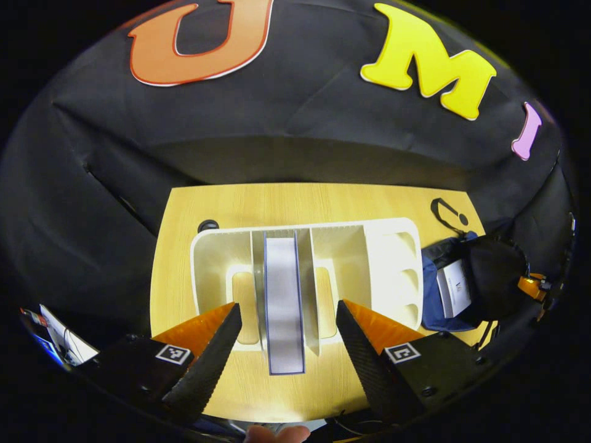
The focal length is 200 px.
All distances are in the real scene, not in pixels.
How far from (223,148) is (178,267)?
1.014ft

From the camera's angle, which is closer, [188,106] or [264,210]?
[188,106]

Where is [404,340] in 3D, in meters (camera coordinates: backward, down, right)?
(-0.075, 0.074, 0.060)

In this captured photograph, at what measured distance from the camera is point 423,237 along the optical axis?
1.583 ft

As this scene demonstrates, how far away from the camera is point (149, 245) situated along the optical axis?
0.610 meters

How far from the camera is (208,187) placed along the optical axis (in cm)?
47.6

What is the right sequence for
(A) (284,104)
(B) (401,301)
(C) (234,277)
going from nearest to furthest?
(B) (401,301) < (A) (284,104) < (C) (234,277)

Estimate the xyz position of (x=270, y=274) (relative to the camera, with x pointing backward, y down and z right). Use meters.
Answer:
(-0.173, 0.056, -0.023)

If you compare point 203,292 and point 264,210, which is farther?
point 264,210

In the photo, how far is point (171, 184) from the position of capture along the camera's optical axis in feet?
1.472

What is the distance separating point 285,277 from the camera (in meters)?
0.173

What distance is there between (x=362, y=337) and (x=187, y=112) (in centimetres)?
42.2

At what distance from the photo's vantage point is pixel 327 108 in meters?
0.304

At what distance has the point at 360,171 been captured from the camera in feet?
1.609

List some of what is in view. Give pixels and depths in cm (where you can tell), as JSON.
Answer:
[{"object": "bookshelf", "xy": [386, 258], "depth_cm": 25.2}, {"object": "schoolbag", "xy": [457, 285]}, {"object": "book", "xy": [284, 301], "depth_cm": 16.3}]

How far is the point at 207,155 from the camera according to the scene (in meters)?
0.379

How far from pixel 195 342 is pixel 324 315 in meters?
0.327

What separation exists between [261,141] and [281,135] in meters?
0.044
